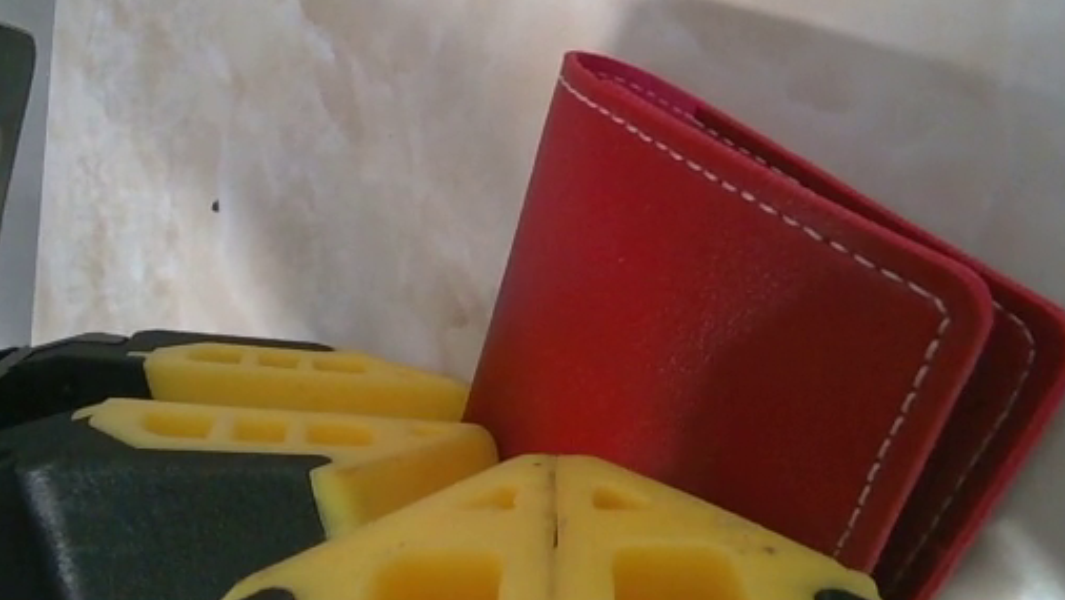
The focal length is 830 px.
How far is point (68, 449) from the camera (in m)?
0.11
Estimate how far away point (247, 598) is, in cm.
6.3
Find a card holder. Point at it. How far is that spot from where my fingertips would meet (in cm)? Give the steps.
Where the fingertips would meet: pixel (559, 498), depth ≈ 9.3 cm
Card holder: pixel (718, 323), depth ≈ 9.7 cm
Forward = object depth - fingertip depth = 9.7 - 9.3 = 0.4 cm
Right of the fingertips ≈ 1.9 cm
Down from the fingertips ≈ -1.9 cm
Straight-line distance = √(forward² + right² + down²) = √(0.4² + 1.9² + (-1.9)²) = 2.7 cm
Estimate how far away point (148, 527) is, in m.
0.10
